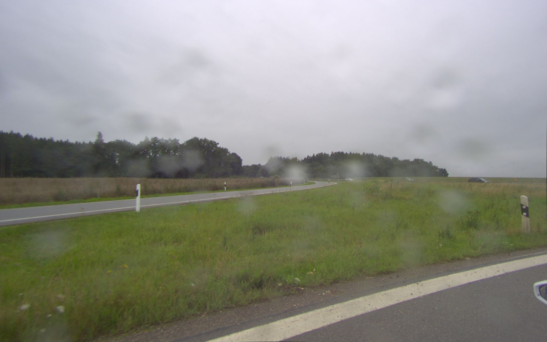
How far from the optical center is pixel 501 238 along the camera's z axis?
5955 mm

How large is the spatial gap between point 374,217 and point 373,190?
713 centimetres

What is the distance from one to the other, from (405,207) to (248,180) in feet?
108

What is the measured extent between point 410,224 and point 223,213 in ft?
19.1

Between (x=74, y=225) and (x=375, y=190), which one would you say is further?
(x=375, y=190)

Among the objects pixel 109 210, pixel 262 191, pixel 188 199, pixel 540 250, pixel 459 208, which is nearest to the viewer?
pixel 540 250

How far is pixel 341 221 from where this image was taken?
27.7 feet

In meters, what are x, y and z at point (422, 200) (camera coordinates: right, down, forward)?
(6.28, 1.14, 12.04)

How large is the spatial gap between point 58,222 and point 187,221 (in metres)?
3.47

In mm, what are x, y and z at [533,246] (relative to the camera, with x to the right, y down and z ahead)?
(5642, 1551, 6146)

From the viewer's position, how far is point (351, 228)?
7.81 m

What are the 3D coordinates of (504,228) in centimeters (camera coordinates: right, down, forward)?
(554, 130, 678)

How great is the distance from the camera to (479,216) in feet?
29.9

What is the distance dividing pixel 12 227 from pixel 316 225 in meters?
7.82

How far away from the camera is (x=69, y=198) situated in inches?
731

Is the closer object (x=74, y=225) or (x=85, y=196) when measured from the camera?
(x=74, y=225)

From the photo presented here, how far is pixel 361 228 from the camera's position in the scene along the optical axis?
778cm

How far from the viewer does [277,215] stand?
8.37 meters

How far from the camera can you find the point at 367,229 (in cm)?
754

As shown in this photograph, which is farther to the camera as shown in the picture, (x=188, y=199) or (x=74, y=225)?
(x=188, y=199)

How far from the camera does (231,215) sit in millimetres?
9262

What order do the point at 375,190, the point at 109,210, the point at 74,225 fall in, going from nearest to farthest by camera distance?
the point at 74,225 → the point at 109,210 → the point at 375,190

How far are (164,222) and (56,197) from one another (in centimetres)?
1546
